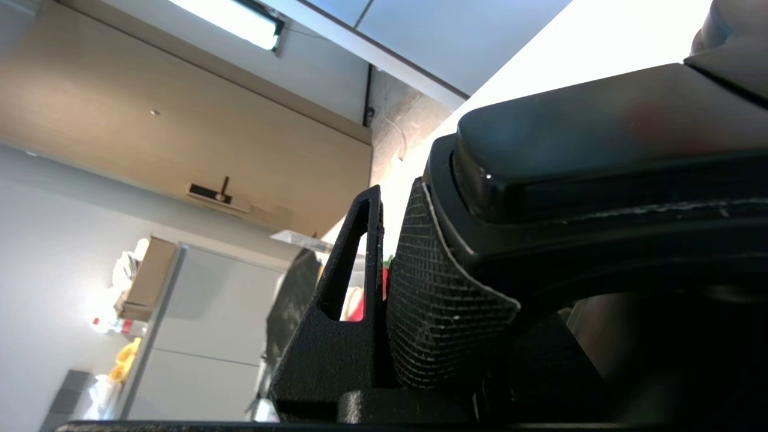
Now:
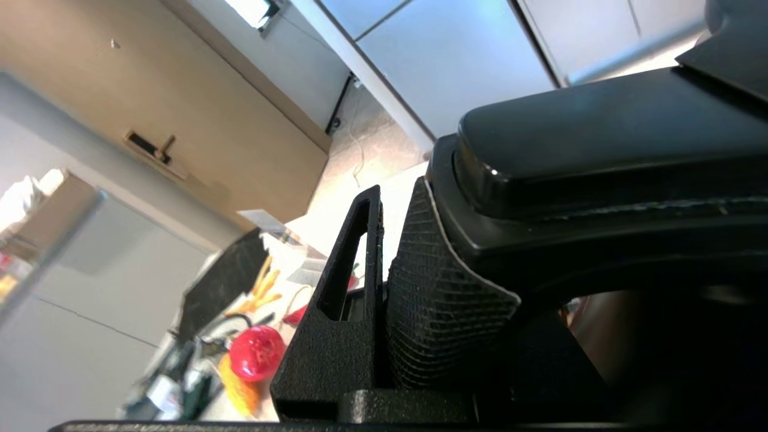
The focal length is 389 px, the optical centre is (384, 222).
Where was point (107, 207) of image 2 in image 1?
[191, 257]
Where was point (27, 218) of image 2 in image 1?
[131, 284]
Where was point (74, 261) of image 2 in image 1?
[178, 311]
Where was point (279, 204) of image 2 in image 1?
[339, 209]
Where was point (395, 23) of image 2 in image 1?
out of view
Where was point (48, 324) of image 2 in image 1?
[176, 369]
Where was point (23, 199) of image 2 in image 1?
[125, 270]
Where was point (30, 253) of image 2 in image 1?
[146, 314]
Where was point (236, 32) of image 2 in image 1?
[252, 60]
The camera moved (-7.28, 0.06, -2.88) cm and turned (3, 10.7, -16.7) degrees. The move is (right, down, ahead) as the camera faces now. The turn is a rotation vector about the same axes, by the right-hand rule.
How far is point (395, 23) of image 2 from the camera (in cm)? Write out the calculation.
In image 1: out of view, so can't triangulate
Estimated depth: about 164.6 cm
